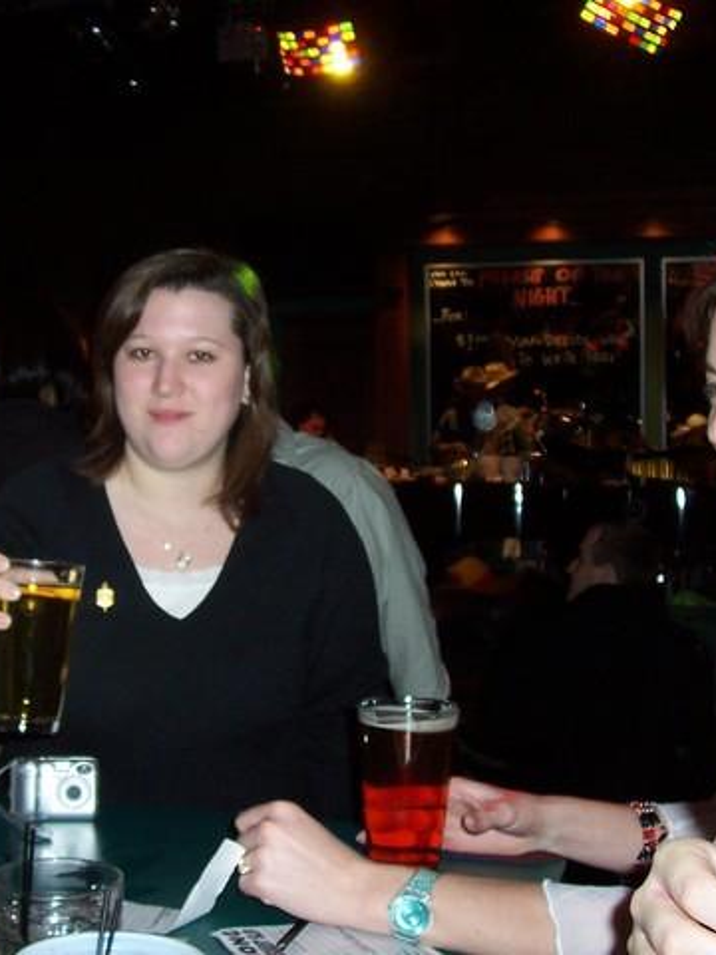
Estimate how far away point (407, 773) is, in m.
1.13
